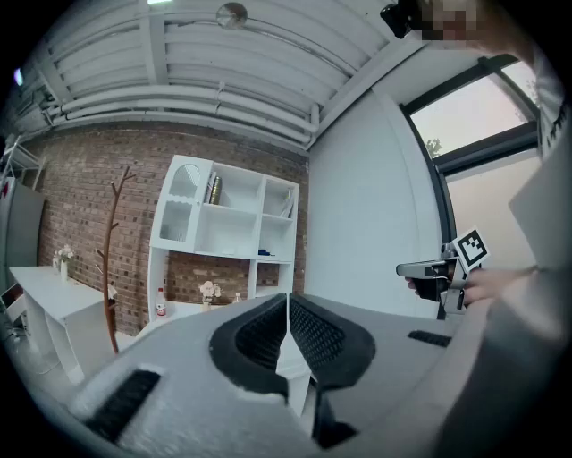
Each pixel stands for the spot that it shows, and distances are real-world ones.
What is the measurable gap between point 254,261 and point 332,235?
685mm

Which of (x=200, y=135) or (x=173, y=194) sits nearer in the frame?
(x=173, y=194)

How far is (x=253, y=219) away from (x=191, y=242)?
19.30 inches

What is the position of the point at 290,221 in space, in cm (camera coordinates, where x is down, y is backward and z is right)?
(-5.6, -106.7, 4.2)

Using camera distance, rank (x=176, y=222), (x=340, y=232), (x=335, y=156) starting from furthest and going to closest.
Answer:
(x=335, y=156)
(x=340, y=232)
(x=176, y=222)

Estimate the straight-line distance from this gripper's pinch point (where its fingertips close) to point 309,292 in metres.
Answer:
1.334

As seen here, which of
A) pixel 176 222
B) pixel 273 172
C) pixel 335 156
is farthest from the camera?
pixel 273 172

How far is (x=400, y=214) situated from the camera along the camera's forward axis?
64.7 cm

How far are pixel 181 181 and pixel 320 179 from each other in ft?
4.180

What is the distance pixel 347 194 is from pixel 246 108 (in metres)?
1.296

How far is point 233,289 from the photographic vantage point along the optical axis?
3.542ft

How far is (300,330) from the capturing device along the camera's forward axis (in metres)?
0.088

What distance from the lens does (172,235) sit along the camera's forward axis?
2.257 feet

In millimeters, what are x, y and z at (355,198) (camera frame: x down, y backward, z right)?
(-235, -968, 540)

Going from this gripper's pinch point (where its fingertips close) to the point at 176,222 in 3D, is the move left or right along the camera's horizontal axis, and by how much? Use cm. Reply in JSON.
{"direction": "left", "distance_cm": 68.8}

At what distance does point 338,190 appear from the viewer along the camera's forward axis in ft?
3.743

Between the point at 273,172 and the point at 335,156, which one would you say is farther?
the point at 273,172

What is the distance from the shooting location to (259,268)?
47.33 inches

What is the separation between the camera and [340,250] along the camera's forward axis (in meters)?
1.037

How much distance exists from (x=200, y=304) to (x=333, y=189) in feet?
5.078

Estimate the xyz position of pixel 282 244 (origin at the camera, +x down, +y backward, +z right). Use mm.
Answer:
(143, -1176, -24)

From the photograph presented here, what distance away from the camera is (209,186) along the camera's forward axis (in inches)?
33.48

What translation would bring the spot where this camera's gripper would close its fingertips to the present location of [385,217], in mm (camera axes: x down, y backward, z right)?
(-120, -625, 621)

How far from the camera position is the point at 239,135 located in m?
1.301

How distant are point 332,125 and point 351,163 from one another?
0.685 meters

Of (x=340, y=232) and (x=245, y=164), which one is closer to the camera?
(x=340, y=232)

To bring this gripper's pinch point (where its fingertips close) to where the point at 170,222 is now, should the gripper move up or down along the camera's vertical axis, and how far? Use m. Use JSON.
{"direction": "up", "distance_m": 0.092}
